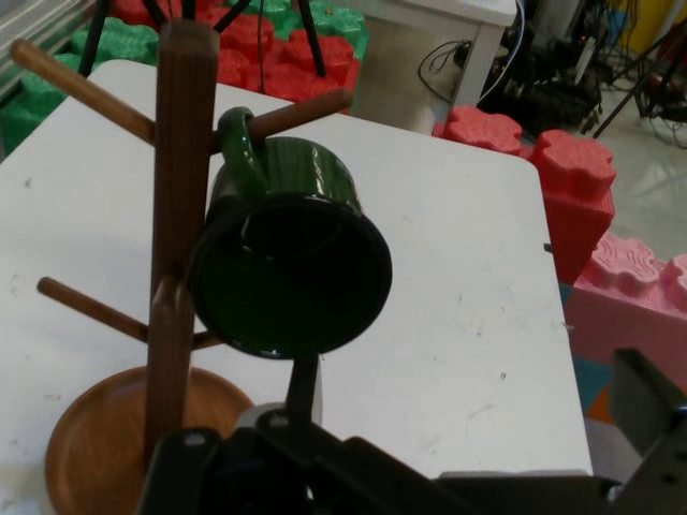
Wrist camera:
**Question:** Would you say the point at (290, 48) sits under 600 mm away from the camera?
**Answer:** no

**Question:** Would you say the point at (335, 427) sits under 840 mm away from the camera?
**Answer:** yes

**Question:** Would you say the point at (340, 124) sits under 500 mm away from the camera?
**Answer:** no

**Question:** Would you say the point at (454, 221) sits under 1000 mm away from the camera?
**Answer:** yes

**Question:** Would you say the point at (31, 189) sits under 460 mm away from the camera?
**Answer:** no

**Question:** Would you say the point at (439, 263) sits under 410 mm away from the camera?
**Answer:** no

